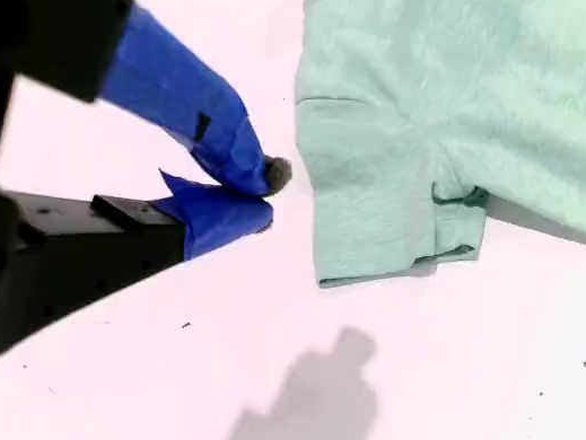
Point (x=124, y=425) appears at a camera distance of 23.3 cm.
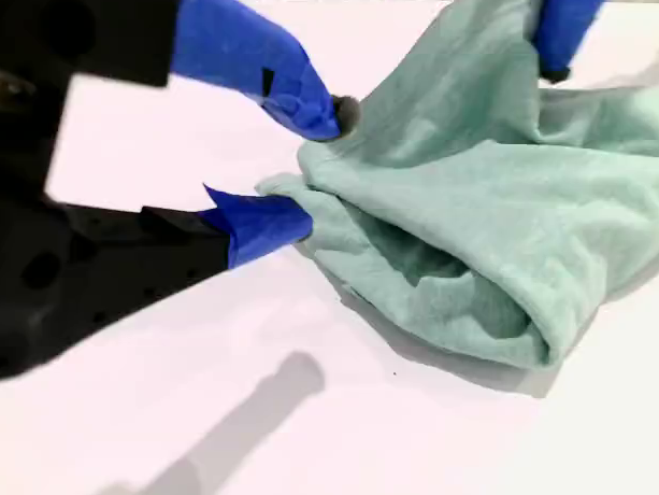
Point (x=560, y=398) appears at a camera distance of 13.3 cm.
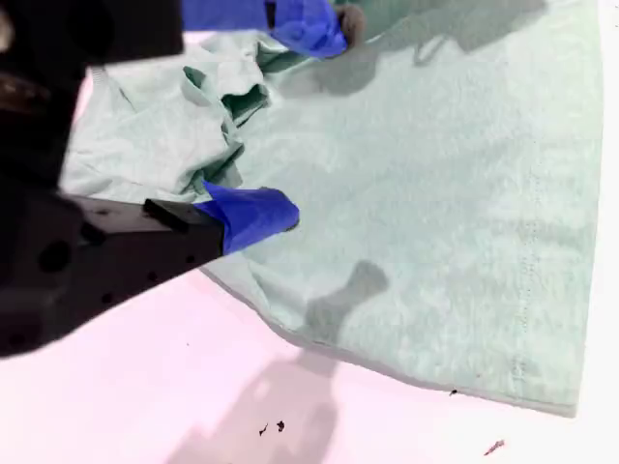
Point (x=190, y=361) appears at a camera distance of 17.3 cm.
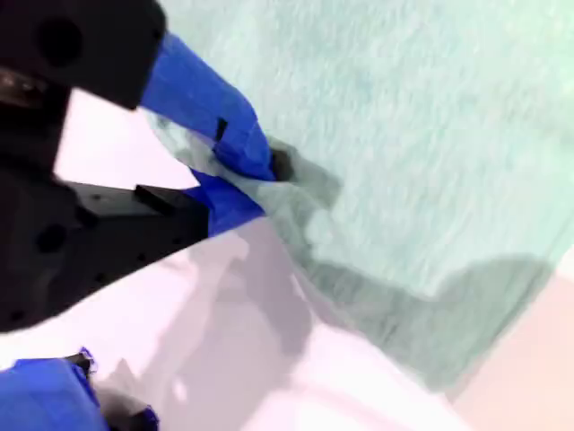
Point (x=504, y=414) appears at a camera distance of 9.4 cm.
